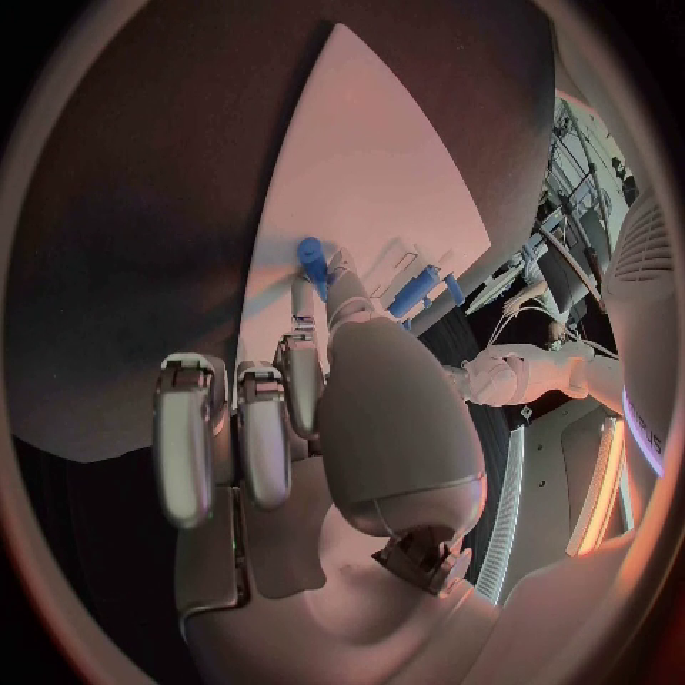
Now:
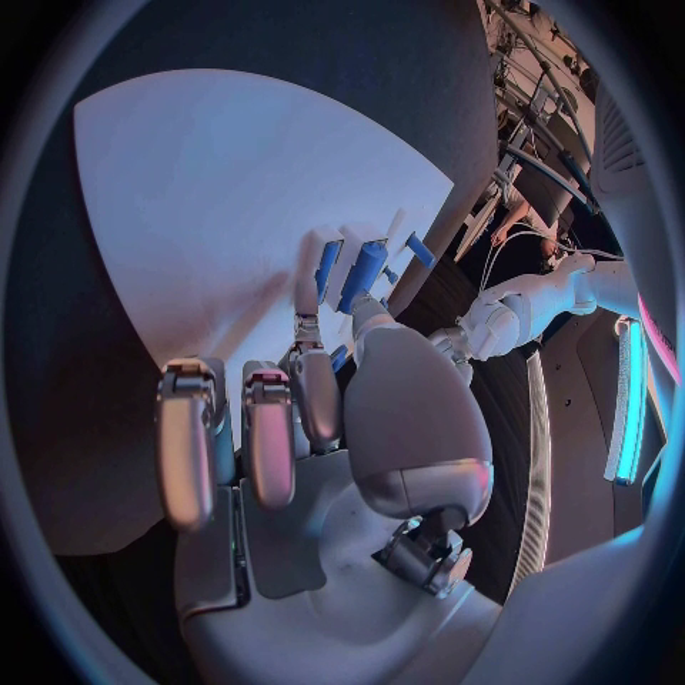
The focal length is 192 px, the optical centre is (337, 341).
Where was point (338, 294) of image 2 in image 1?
[393, 297]
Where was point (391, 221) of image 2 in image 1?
[442, 256]
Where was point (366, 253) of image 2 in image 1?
[427, 273]
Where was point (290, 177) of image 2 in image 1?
[406, 191]
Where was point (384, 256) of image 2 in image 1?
[436, 282]
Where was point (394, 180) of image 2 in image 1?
[456, 225]
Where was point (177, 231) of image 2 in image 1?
[330, 179]
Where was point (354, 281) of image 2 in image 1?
[408, 292]
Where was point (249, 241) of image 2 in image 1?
[362, 220]
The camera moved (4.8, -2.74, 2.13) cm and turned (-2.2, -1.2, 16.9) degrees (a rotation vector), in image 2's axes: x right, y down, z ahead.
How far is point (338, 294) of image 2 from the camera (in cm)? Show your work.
Match in image 1: (393, 297)
Lens distortion: too large to triangulate
Depth ≈ 17.4 cm
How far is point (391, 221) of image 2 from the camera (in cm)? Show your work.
Match in image 1: (442, 256)
Lens distortion: too large to triangulate
Depth ≈ 18.9 cm
